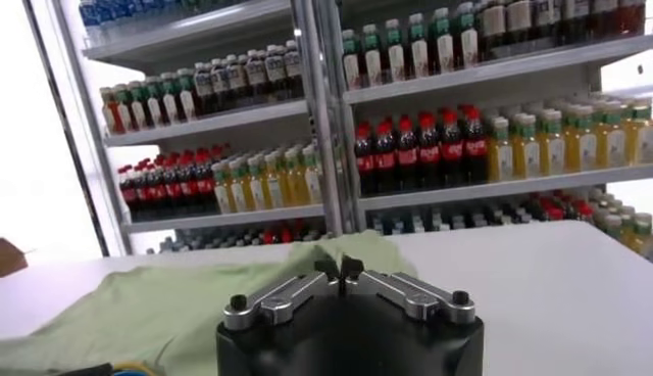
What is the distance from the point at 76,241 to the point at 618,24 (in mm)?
3067

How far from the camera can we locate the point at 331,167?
41.98 inches

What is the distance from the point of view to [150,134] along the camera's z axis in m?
1.303

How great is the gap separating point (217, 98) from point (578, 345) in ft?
4.083

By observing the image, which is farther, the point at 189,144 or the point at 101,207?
the point at 101,207

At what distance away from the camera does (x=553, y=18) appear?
96.3cm

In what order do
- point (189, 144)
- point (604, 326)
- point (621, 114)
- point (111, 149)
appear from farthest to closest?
point (111, 149) → point (189, 144) → point (621, 114) → point (604, 326)

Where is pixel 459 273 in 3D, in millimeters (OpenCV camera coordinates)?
(180, 113, 468)

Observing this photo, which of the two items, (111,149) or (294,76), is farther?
(111,149)

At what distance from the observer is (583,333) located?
326 millimetres

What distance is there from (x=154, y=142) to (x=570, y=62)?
169.6cm

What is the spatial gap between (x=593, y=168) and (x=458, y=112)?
47.4cm

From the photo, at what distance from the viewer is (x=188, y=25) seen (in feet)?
3.930

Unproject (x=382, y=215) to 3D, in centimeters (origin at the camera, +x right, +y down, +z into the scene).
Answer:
(21.3, 9.5, 138.7)

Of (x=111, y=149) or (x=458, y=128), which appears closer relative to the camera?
(x=458, y=128)

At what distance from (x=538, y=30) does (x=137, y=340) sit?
122.1 cm

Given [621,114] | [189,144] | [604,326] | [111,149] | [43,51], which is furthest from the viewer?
[111,149]

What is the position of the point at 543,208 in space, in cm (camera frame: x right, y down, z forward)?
(70.3, 5.6, 110.8)

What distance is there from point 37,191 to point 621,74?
10.763ft

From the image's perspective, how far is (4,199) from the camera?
239.6cm

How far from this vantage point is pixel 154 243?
2.072 m

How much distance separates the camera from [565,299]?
1.237 feet

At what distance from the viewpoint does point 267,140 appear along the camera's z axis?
4.986 feet
